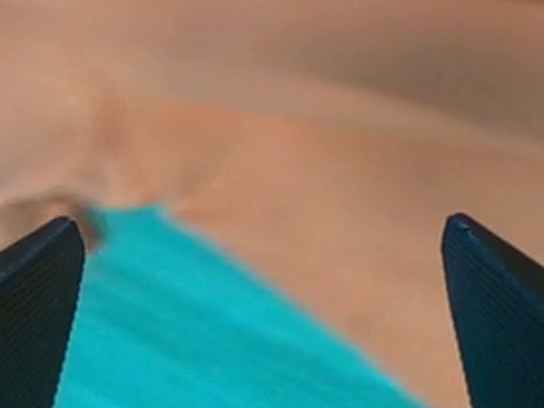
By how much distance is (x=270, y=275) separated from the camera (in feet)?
0.854

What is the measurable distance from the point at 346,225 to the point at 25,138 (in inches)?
5.02

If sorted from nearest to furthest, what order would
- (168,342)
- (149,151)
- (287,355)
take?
(149,151), (287,355), (168,342)

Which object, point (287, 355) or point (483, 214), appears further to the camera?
point (287, 355)

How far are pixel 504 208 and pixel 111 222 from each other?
0.478 feet

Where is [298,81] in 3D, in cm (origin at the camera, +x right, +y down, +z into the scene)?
(0.8, -3.6, 21.7)

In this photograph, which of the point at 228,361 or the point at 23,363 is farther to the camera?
the point at 228,361

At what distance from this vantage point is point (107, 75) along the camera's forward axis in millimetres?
247

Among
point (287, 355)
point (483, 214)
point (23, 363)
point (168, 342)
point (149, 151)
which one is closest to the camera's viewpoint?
point (23, 363)

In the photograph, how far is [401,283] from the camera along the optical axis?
237 millimetres

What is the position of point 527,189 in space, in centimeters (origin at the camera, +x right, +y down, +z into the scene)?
(6.9, -0.4, 20.2)

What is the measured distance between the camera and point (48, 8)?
0.802 feet

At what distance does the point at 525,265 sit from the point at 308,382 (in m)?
0.178

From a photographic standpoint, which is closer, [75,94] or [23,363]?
[23,363]

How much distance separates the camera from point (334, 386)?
274 mm

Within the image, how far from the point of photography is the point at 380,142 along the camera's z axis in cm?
21.5

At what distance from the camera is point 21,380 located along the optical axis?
11.9cm

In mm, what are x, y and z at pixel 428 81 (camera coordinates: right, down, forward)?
(42, -33, 199)

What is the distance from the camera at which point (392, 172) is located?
21.8 cm

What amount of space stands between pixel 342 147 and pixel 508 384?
0.399ft

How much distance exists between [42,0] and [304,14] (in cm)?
9.5

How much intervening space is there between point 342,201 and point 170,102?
0.064m

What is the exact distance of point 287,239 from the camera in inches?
9.81
